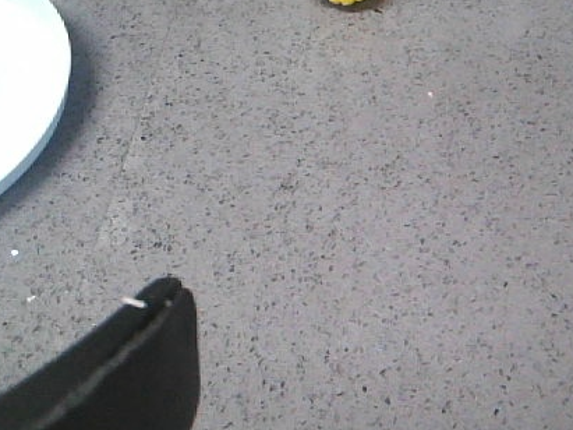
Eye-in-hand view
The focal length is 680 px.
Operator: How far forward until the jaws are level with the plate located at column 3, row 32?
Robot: Roughly 299 mm.
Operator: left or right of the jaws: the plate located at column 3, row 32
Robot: The answer is left.
